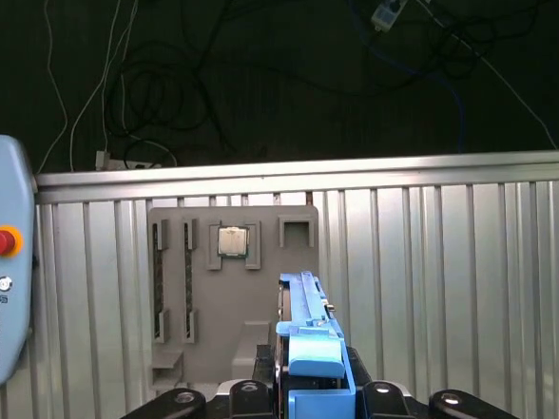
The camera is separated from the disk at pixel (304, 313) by 17 cm.
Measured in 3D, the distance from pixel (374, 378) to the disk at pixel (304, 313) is 36 cm.
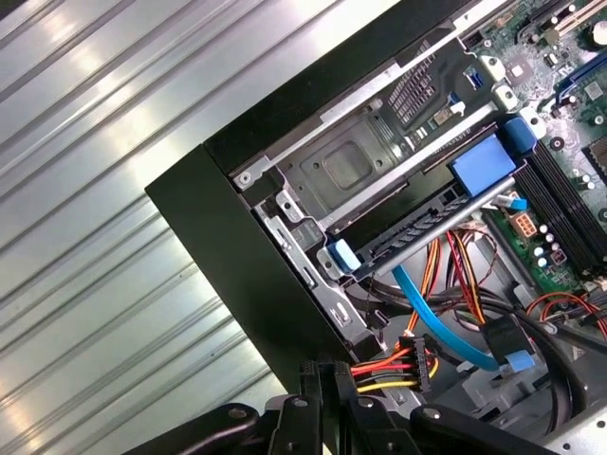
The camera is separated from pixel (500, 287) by 34 cm.
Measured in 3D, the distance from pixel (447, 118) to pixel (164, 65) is 26 cm.
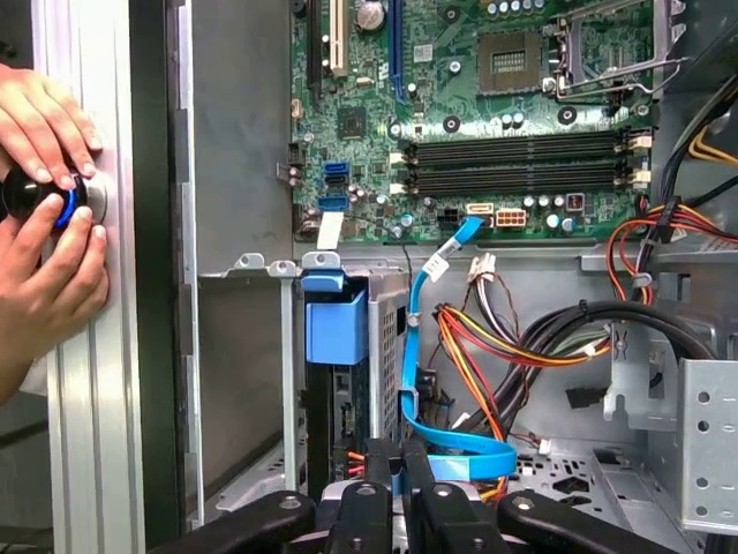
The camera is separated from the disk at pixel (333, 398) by 20 cm.
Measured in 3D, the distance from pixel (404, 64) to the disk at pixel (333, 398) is 24 cm.
